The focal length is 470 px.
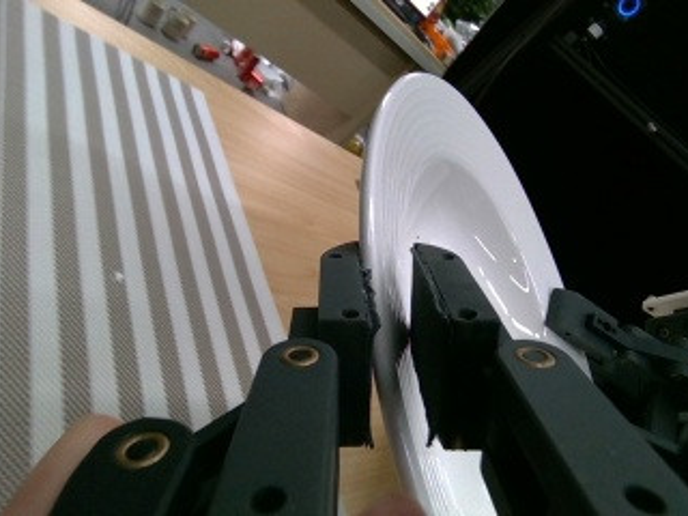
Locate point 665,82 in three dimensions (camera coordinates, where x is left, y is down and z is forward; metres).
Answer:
(-0.852, -0.465, 1.222)

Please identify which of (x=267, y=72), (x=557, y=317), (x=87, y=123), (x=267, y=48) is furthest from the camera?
(x=267, y=72)

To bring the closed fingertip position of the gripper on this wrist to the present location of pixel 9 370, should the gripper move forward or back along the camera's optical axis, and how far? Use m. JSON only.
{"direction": "forward", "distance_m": 0.069}

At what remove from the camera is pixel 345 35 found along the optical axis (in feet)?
5.73

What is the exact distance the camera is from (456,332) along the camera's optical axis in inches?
3.01

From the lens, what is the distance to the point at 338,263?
0.317ft

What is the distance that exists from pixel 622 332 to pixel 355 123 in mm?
1898

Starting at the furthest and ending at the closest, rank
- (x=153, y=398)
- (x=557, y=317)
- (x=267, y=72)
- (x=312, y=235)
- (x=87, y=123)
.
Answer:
(x=267, y=72), (x=312, y=235), (x=87, y=123), (x=557, y=317), (x=153, y=398)

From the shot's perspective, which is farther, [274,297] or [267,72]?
[267,72]

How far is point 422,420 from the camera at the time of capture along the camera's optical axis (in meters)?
0.09

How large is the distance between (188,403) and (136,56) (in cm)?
30.8

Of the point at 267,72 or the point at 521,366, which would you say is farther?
the point at 267,72

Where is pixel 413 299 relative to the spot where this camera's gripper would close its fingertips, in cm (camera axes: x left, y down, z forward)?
(-0.4, 0.3, -1.3)

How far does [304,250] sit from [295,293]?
0.187ft

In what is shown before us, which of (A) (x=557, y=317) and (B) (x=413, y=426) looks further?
(A) (x=557, y=317)

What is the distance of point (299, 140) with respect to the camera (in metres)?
0.54

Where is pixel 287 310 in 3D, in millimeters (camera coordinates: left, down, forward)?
(40, 37, 328)

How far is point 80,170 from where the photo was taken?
0.881 ft

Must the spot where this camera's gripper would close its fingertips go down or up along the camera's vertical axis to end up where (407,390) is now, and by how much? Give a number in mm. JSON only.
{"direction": "down", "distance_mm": 20}

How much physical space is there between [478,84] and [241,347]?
1.45 meters

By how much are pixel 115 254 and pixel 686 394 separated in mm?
316

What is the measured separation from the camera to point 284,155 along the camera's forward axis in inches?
19.13

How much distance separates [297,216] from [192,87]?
156mm

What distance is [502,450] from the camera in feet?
0.23

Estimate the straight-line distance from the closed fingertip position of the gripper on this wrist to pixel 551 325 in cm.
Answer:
16.3

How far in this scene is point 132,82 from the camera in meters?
0.36

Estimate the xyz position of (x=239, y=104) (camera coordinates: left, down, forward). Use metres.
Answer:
(0.109, -0.160, 0.484)
